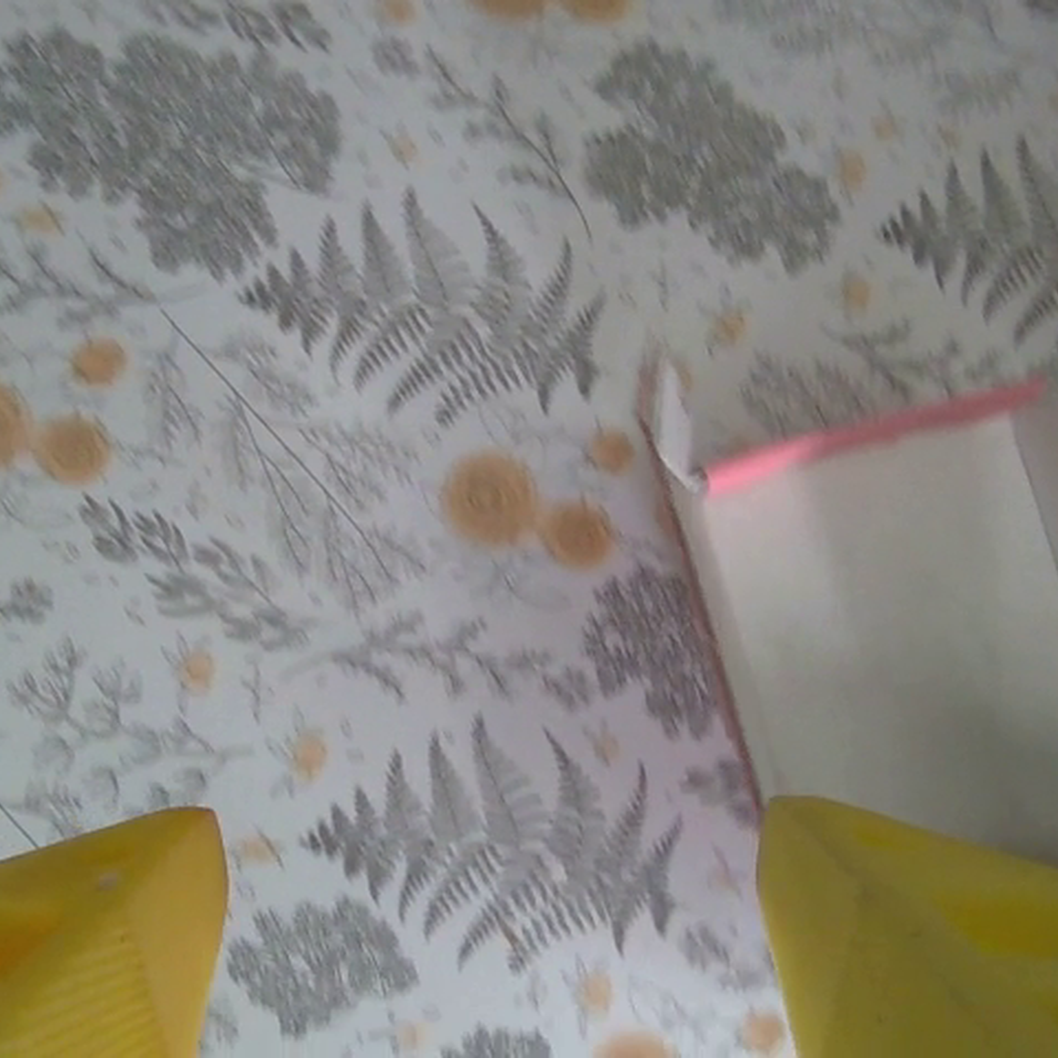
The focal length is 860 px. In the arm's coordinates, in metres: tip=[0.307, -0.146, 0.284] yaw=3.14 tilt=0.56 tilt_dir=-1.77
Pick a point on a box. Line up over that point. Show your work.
Box: at (911, 620)
Spot straight below the gripper: (414, 678)
Error right in the image ~ 0.219 m
Error up in the image ~ 0.019 m
Image right, in the arm's axes = (cos(yaw), sin(yaw)) = (cos(3.14), sin(3.14)) = (-1.000, 0.002)
Image up, in the arm's axes = (-sin(yaw), cos(yaw)) = (-0.002, -1.000)
Move = error right * image right + error up * image up = 0.219 * (-1.000, 0.002) + 0.019 * (-0.002, -1.000) = (-0.219, -0.019) m
New position = tip + move = (0.307, -0.146) + (-0.219, -0.019) = (0.088, -0.165) m
Distance to move = sqrt((-0.219)**2 + (-0.019)**2) = 0.220 m
Lined up to begin with (within 0.02 m)? 0.220 >= 0.02, so no
